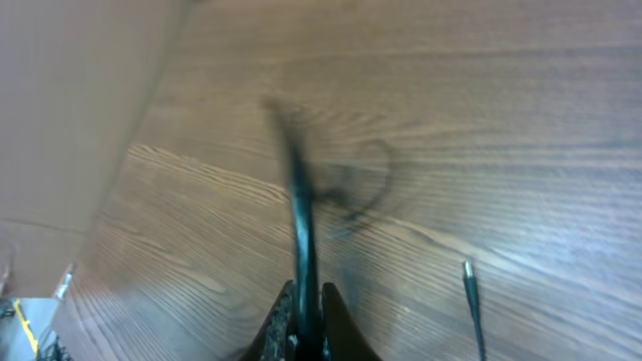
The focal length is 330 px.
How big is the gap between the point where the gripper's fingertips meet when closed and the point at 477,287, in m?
0.26

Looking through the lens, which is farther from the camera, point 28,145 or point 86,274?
point 86,274

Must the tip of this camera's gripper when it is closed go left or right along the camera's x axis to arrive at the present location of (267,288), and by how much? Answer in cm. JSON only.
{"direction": "left", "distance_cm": 6.6}

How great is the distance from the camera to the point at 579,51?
31.4 centimetres

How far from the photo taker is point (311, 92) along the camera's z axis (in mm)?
488

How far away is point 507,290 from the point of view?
0.29 meters

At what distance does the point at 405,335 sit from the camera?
319 millimetres

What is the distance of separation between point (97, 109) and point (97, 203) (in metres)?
0.21

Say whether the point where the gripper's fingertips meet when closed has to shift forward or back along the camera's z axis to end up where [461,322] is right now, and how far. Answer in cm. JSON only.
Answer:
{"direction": "forward", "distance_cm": 20.3}

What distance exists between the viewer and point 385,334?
1.079 ft

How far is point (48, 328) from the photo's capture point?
0.69 metres

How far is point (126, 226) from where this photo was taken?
2.135 feet

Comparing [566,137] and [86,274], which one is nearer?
[566,137]

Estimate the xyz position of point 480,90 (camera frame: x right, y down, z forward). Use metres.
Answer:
(0.178, -0.096, 0.354)

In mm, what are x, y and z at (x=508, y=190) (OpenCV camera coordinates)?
(182, 11, 311)

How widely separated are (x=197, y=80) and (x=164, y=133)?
0.13 meters

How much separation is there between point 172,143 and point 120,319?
1.097 feet

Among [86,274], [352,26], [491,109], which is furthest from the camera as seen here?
[86,274]

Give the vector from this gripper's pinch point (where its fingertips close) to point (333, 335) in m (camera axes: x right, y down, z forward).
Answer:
(0.003, -0.004, -0.031)

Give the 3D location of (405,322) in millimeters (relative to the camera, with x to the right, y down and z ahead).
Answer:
(87, 143, 323)

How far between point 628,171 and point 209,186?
52.4cm

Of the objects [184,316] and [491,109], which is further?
[184,316]

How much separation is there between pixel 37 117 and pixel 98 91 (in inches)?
4.80

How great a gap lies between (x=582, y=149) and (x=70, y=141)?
0.85 m

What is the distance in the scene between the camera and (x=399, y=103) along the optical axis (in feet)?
1.32

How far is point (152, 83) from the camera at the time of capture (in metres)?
0.78

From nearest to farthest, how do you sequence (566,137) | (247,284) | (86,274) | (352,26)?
(566,137)
(247,284)
(352,26)
(86,274)
